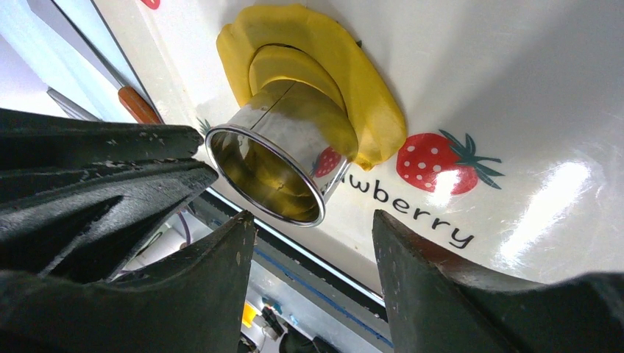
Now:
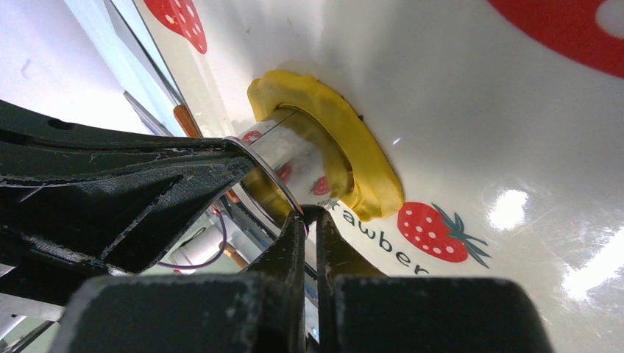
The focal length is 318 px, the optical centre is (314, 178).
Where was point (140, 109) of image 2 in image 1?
[70, 106]
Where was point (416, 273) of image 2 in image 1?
[416, 218]
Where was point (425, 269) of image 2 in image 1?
[426, 211]
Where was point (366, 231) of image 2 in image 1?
[358, 184]
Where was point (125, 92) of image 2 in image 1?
[49, 89]
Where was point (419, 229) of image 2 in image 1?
[422, 166]
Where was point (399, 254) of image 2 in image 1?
[396, 202]
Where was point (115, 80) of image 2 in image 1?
[35, 76]
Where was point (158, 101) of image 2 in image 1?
[93, 89]
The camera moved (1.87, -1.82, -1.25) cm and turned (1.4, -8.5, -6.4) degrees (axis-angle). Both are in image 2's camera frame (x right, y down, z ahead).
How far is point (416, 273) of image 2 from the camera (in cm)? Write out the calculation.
Match in image 1: (416, 218)
Lens distortion: small
Without the rotation = (416, 218) rotated by (-1.4, 8.5, 6.4) degrees = (465, 243)
Parallax in x = 465 - 416 = 49 px
Pixels from centre = 465 - 314 = 151 px
Depth = (focal length · move right - pixels from centre · move ahead) / parallax = (318 · 1.87 - 151 · (-1.25)) / 49 = (594.66 - (-188.75)) / 49 = 783.41 / 49 = 16.0 cm
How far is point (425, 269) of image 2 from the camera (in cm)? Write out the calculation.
Match in image 1: (426, 211)
Lens distortion: small
Without the rotation = (426, 211) rotated by (-1.4, 8.5, 6.4) degrees = (478, 237)
Parallax in x = 478 - 425 = 53 px
Pixels from centre = 478 - 314 = 164 px
Depth = (focal length · move right - pixels from centre · move ahead) / parallax = (318 · 1.87 - 164 · (-1.25)) / 53 = (594.66 - (-205)) / 53 = 799.66 / 53 = 15.1 cm
